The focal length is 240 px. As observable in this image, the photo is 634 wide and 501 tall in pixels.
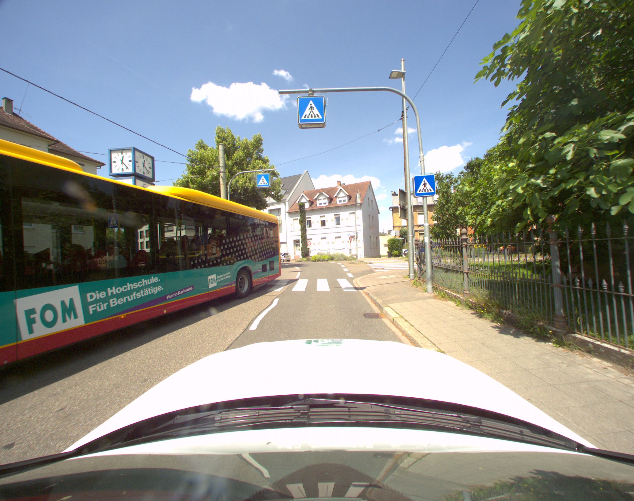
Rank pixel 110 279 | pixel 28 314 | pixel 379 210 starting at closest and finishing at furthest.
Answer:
pixel 28 314 → pixel 110 279 → pixel 379 210

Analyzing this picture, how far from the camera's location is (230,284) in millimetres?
7084

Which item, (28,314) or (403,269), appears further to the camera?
(403,269)

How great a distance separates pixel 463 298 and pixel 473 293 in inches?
10.3

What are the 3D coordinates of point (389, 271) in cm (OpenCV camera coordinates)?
(431, 139, 1500)

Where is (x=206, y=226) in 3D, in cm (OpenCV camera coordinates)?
(-446, -86, 916)

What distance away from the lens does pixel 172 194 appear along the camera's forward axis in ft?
17.6

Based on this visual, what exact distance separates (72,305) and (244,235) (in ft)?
20.4

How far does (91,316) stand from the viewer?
3592 mm

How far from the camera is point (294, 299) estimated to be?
24.3ft

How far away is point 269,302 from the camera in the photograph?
7032 mm

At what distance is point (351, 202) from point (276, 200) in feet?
63.4

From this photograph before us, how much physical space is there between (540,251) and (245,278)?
346 inches

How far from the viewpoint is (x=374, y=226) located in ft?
143

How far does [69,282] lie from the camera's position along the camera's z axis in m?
3.39

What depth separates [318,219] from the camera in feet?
130

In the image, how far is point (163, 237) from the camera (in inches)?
296

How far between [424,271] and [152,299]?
24.7ft

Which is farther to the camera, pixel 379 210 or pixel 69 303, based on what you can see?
pixel 379 210

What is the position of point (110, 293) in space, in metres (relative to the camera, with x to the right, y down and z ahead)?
(-3.47, 0.72, 3.91)

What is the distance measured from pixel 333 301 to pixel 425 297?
2.60 meters

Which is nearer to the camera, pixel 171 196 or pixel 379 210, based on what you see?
pixel 171 196

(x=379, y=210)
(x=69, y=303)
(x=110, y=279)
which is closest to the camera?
(x=69, y=303)
